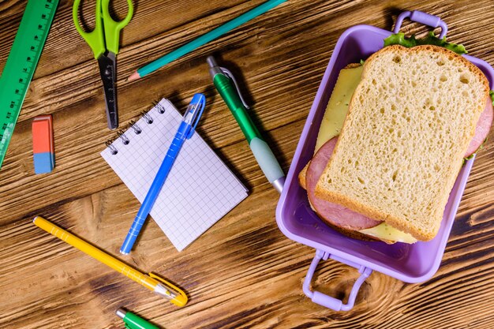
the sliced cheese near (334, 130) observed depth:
0.510 m
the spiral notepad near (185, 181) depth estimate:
0.556 m
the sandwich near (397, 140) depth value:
0.484 m
